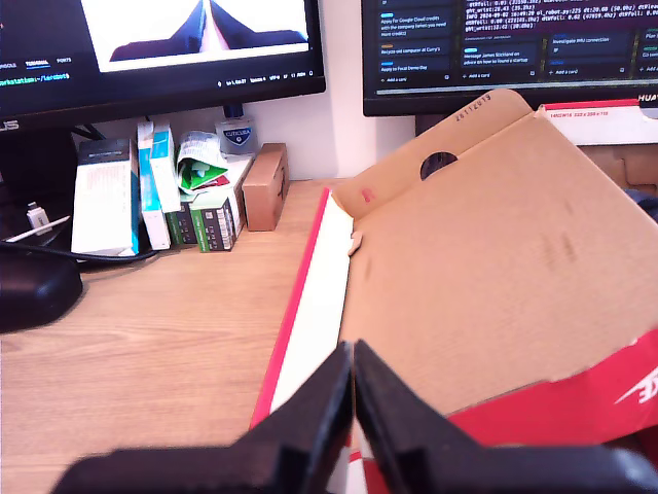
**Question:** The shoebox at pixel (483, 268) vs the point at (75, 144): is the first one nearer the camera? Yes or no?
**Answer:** yes

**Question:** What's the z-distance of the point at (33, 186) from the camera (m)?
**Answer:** about 0.528 m

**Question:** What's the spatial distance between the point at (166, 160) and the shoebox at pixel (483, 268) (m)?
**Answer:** about 0.304 m

